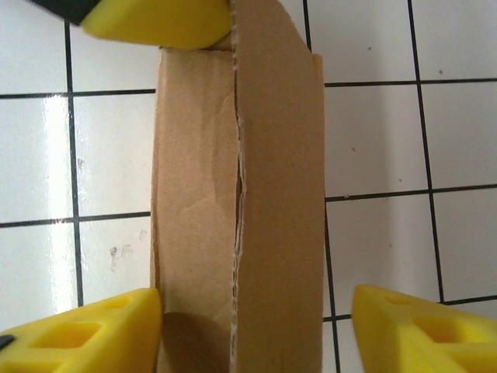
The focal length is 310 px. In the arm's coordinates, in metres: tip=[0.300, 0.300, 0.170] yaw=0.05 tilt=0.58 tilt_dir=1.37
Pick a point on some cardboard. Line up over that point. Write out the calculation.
Cardboard: pixel (221, 105)
Where the gripper would land: (222, 250)
Error right in the picture ≈ -0.010 m
Error up in the picture ≈ 0.059 m
Picture right, in the arm's axes = (cos(yaw), sin(yaw)) = (cos(0.05), sin(0.05)) = (0.999, 0.050)
Picture up, in the arm's axes = (-sin(yaw), cos(yaw)) = (-0.050, 0.999)
Move = error right × picture right + error up × picture up = -0.010 × (0.999, 0.050) + 0.059 × (-0.050, 0.999) = (-0.013, 0.058) m
Goal = tip + move = (0.300, 0.300) + (-0.013, 0.058) = (0.287, 0.358) m
Distance to move = √((-0.013)² + 0.058²) = 0.059 m
Lined up before moving (within 0.02 m)? 0.059 ≥ 0.02, so no
